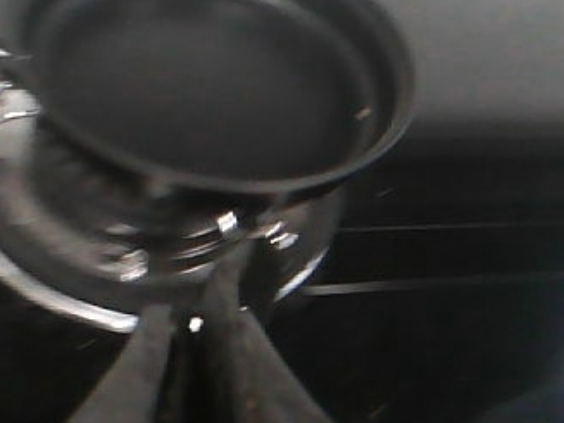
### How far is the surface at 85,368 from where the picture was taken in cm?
32.6

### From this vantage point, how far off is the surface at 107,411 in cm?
8.9

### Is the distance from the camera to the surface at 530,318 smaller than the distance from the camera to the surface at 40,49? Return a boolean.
false

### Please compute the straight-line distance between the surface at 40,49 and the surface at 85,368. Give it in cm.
13.0

